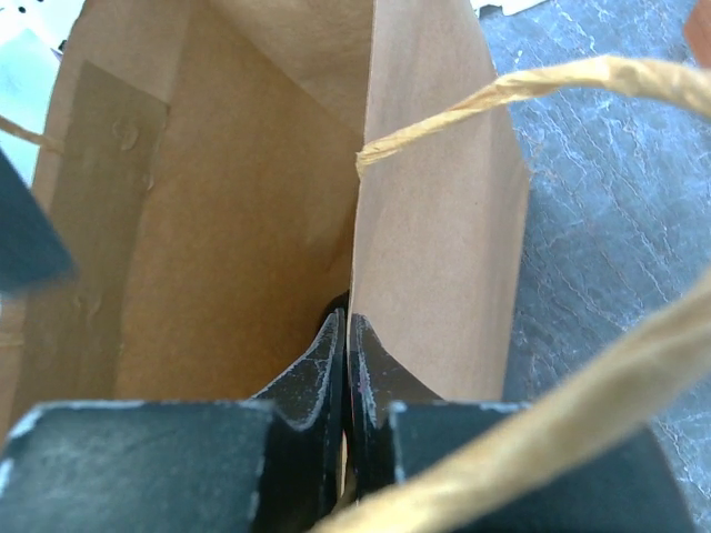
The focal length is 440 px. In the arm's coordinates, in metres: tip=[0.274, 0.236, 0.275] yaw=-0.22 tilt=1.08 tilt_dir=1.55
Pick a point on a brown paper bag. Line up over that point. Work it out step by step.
Brown paper bag: at (198, 191)
Spot straight below the gripper: (447, 339)
Gap right in the picture ≈ -0.096 m
Gap up in the picture ≈ 0.074 m
Picture right, in the arm's axes = (cos(yaw), sin(yaw)) = (cos(-0.22), sin(-0.22)) = (0.976, -0.218)
Picture up, in the arm's axes = (-sin(yaw), cos(yaw)) = (0.218, 0.976)
Move = gap right × picture right + gap up × picture up = -0.096 × (0.976, -0.218) + 0.074 × (0.218, 0.976) = (-0.078, 0.093) m
New position = tip + move = (0.274, 0.236) + (-0.078, 0.093) = (0.196, 0.329) m
Distance to move = √((-0.078)² + 0.093²) = 0.121 m
Lined up to begin with (within 0.02 m)? 0.121 ≥ 0.02, so no
